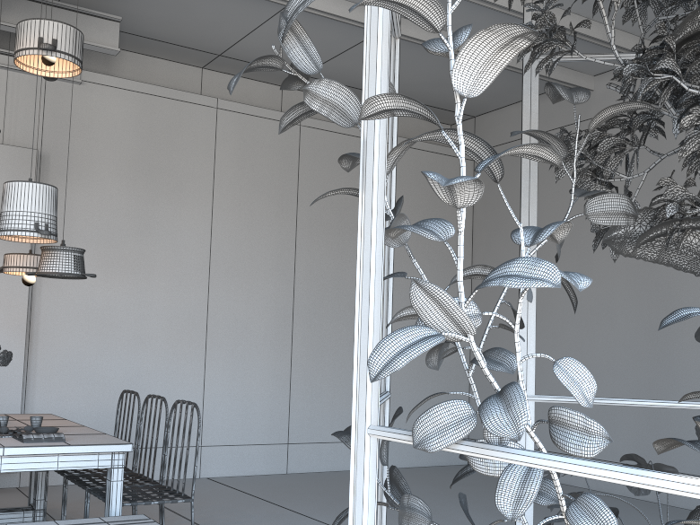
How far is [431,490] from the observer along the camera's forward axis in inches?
302

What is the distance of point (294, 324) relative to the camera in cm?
852

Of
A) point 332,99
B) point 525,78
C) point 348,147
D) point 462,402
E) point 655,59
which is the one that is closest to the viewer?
point 462,402

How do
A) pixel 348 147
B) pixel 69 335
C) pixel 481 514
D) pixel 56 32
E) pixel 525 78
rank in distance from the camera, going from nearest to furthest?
1. pixel 525 78
2. pixel 56 32
3. pixel 481 514
4. pixel 69 335
5. pixel 348 147

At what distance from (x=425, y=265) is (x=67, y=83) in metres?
4.51

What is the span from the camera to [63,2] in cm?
708

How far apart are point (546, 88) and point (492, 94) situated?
7.61 meters

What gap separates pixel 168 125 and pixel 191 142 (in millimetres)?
287

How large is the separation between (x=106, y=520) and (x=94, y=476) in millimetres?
1343

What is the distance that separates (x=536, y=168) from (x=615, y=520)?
1.51 metres

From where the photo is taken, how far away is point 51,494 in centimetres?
656

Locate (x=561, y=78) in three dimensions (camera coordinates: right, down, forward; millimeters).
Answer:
(2168, -1890, 8396)

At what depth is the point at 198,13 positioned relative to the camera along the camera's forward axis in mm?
7281

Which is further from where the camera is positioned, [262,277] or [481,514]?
[262,277]

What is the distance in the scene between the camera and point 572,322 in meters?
8.60

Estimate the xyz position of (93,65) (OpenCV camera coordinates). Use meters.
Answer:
(-2.59, -1.99, 7.99)

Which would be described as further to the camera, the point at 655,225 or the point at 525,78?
the point at 525,78

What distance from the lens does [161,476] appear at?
183 inches

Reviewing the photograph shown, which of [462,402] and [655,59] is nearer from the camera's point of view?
[462,402]

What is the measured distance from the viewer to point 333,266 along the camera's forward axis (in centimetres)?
885

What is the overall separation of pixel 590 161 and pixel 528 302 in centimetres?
48

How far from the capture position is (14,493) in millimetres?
6559

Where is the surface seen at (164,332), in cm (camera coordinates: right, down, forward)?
(-182, 69, 770)
